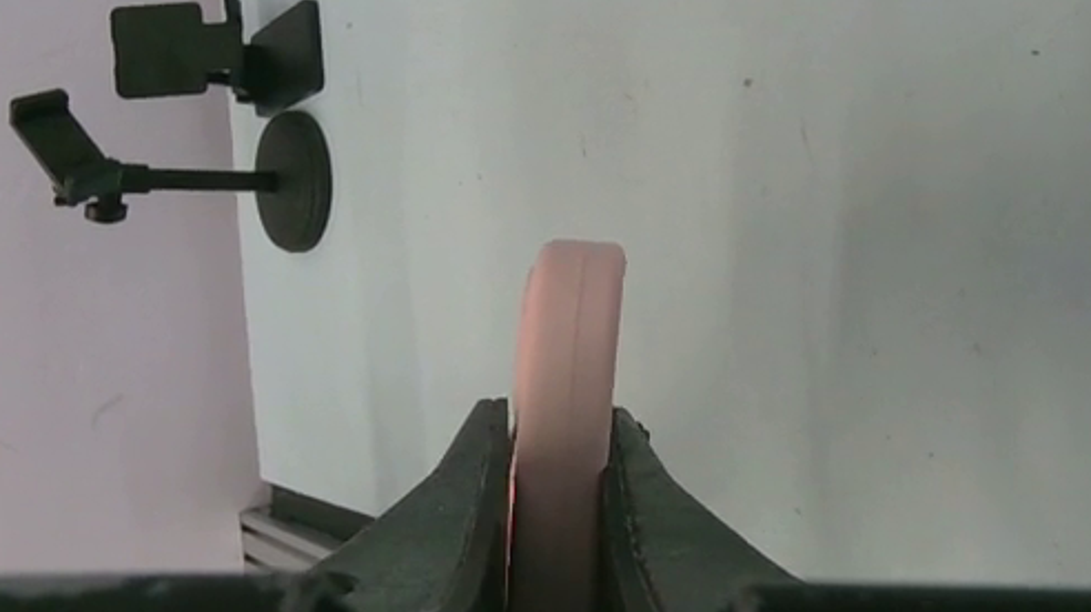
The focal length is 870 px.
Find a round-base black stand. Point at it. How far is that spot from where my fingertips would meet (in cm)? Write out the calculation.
Where the fingertips would meet: at (554, 423), depth ~ 14.9 cm
Round-base black stand: at (293, 151), depth ~ 68.0 cm
Ahead = object depth - fingertip depth = 68.0 - 14.9 = 53.1 cm
Right of the fingertips ~ -21.0 cm
Down from the fingertips ~ -15.3 cm
Distance = sqrt(ahead**2 + right**2 + down**2) = sqrt(53.1**2 + (-21.0)**2 + (-15.3)**2) = 59.1 cm
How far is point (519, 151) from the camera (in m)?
0.487
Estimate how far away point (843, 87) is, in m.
0.334
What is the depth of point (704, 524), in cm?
9.2
